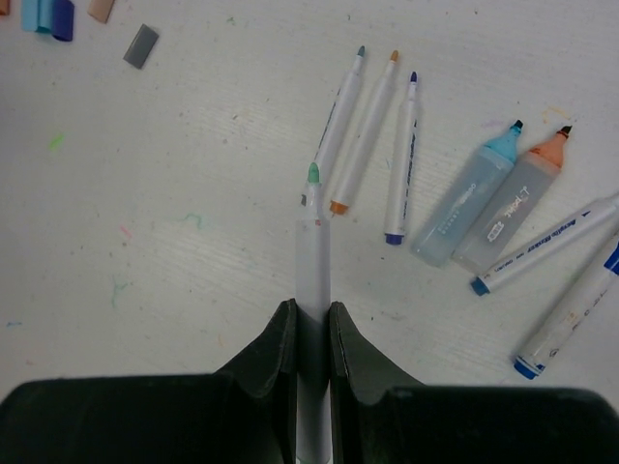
the surface at 476,337 depth from viewpoint:
25 centimetres
lens-to-surface at 205,17 distance:
28 centimetres
3D dist the surface at 567,267 to the surface at 456,146:
10 centimetres
the surface at 564,43 depth (from camera):
23 centimetres
